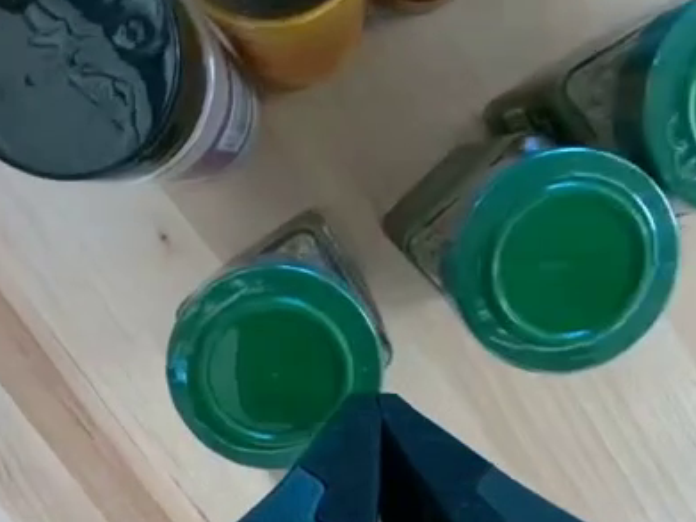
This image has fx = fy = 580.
**Question:** is the green lid seen at column 563, row 259 narrow enough for a gripper opening of 2 centimetres?
**Answer:** nope

**Question:** In which horizontal direction must the green lid seen at column 563, row 259 be translated to be centred in the frame?
**Answer:** left

